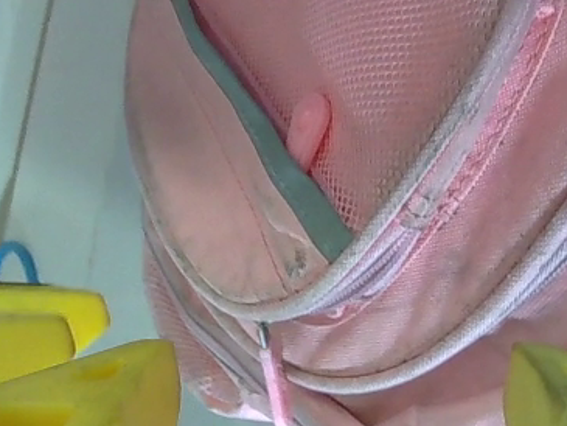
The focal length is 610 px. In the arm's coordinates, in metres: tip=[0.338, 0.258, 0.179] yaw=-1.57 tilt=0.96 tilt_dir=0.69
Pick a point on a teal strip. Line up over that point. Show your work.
Teal strip: at (311, 206)
Going straight down, the gripper lands at: (559, 339)
Error right in the image ≈ -0.047 m
Error up in the image ≈ 0.034 m
Image right, in the arm's axes = (cos(yaw), sin(yaw)) = (cos(-1.57), sin(-1.57)) = (0.001, -1.000)
Image up, in the arm's axes = (-sin(yaw), cos(yaw)) = (1.000, 0.001)
Move = error right × image right + error up × image up = -0.047 × (0.001, -1.000) + 0.034 × (1.000, 0.001) = (0.034, 0.047) m
New position = tip + move = (0.338, 0.258) + (0.034, 0.047) = (0.372, 0.305) m
Length of the move = √(0.034² + 0.047²) = 0.058 m
Already lined up (within 0.02 m)? 0.058 ≥ 0.02, so no
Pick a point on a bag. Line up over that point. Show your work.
Bag: at (469, 97)
Going straight down, the gripper lands at: (559, 339)
Error right in the image ≈ 0.000 m
Error up in the image ≈ 0.054 m
Image right, in the arm's axes = (cos(yaw), sin(yaw)) = (cos(-1.57), sin(-1.57)) = (0.001, -1.000)
Image up, in the arm's axes = (-sin(yaw), cos(yaw)) = (1.000, 0.001)
Move = error right × image right + error up × image up = 0.000 × (0.001, -1.000) + 0.054 × (1.000, 0.001) = (0.054, 0.000) m
New position = tip + move = (0.338, 0.258) + (0.054, 0.000) = (0.392, 0.258) m
Length of the move = √(0.054² + 0.000²) = 0.054 m
Already lined up (within 0.02 m)? 0.054 ≥ 0.02, so no
